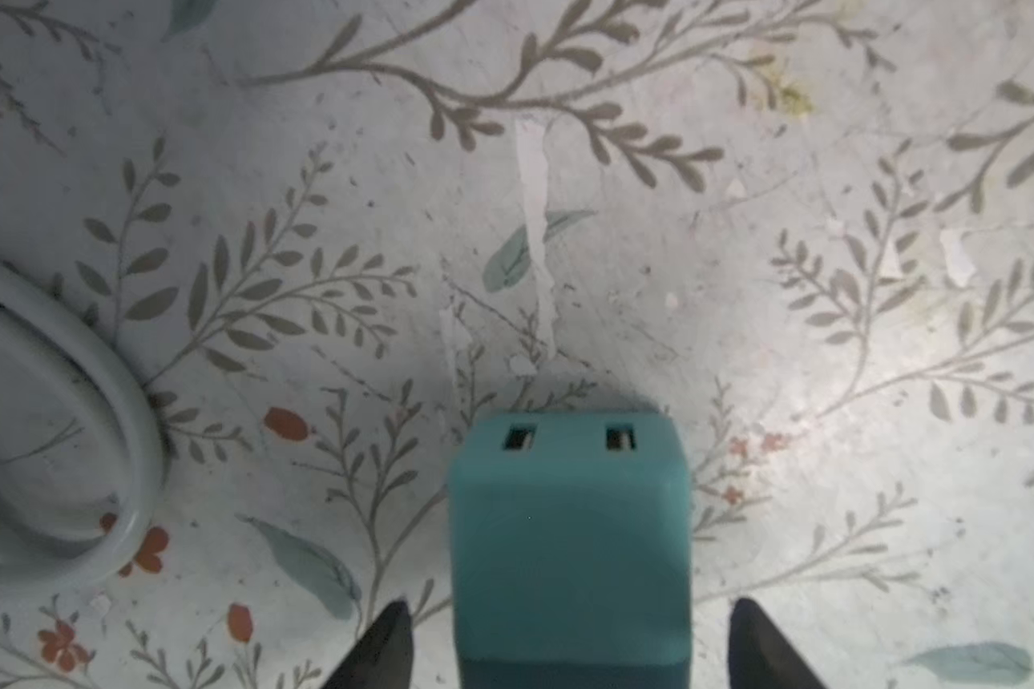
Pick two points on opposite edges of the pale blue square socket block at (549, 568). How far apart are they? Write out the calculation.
Physical size ≈ 3.9 cm
Edges: (452, 569), (689, 568)
Size in pixels = √((689 - 452)² + (569 - 568)²) = 237 px
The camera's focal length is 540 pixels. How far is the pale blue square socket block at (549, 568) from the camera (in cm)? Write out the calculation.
Distance from the camera = focal length · physical size / size in pixels = 540 · 3.9 / 237 = 8.9 cm
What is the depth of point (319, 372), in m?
0.111
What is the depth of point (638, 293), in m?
0.103
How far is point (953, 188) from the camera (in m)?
0.096
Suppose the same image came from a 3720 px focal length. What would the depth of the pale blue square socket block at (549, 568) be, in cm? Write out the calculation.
Distance from the camera = focal length · physical size / size in pixels = 3720 · 3.9 / 237 = 61.2 cm
